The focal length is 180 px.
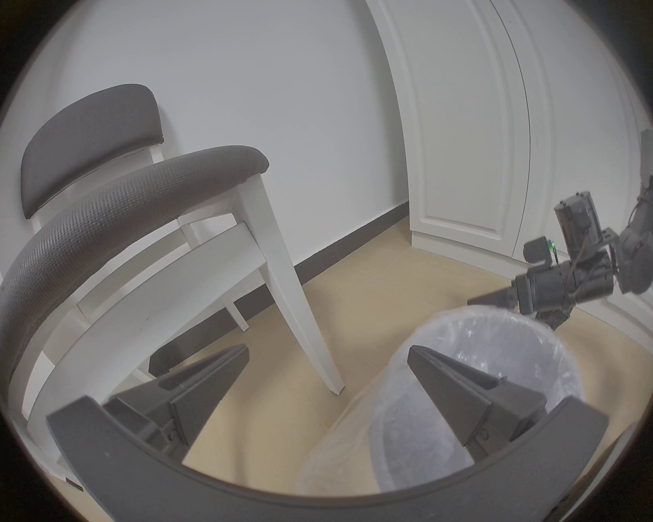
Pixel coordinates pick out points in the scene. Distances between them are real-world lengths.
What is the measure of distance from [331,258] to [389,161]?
1.934 feet

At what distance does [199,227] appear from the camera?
41.7cm

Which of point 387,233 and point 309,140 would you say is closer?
point 309,140

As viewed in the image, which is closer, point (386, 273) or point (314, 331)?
point (314, 331)

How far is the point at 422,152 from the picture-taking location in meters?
0.484

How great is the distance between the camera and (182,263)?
0.094 m

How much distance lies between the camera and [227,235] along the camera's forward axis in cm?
11.9

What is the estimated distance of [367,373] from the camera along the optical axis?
1.160 feet

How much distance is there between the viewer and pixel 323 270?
2.421 ft

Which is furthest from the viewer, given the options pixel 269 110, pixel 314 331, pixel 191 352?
pixel 191 352

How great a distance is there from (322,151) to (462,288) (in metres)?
0.669

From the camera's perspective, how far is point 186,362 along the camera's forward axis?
452 millimetres

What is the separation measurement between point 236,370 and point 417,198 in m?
0.709

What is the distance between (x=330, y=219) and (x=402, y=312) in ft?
1.418

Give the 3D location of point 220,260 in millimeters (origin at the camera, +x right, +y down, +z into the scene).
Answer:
(-77, -1, 117)

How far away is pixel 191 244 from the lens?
0.366 meters

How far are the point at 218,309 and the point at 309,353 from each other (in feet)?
1.386

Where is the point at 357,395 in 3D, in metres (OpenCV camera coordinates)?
(0.067, 0.283, 0.314)

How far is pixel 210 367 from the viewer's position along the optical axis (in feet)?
0.201

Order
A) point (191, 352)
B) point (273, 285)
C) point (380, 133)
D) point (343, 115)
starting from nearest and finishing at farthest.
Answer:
1. point (273, 285)
2. point (191, 352)
3. point (343, 115)
4. point (380, 133)

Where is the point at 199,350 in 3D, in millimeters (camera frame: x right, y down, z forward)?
(-440, 306, 488)

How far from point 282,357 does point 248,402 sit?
0.149m

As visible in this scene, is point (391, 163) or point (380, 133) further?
point (391, 163)
